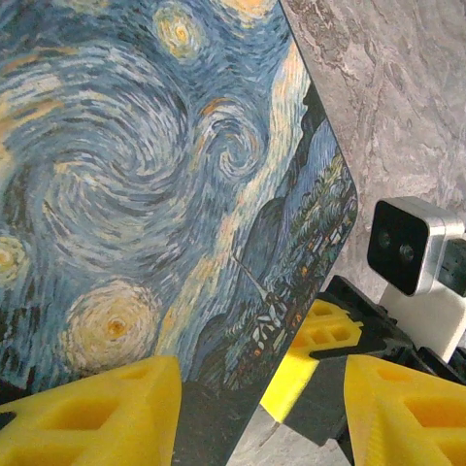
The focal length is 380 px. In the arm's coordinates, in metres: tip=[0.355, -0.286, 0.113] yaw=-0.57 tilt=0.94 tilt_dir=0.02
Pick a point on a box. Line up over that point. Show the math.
Box: pixel (116, 175)
Spot straight below the gripper: (201, 358)
Offset right in the image: about -0.027 m
Offset up in the image: about 0.048 m
Image right, in the arm's axes = (cos(yaw), sin(yaw)) = (cos(-0.57), sin(-0.57)) = (0.842, -0.540)
Image up, in the arm's axes = (-sin(yaw), cos(yaw)) = (0.540, 0.842)
Move = offset right * image right + offset up * image up = -0.027 * (0.842, -0.540) + 0.048 * (0.540, 0.842) = (0.003, 0.055) m
New position = tip + move = (0.355, -0.286) + (0.003, 0.055) = (0.358, -0.231) m
Distance to move = sqrt(0.003^2 + 0.055^2) = 0.055 m
Already lined up (within 0.02 m)? 0.055 >= 0.02, so no
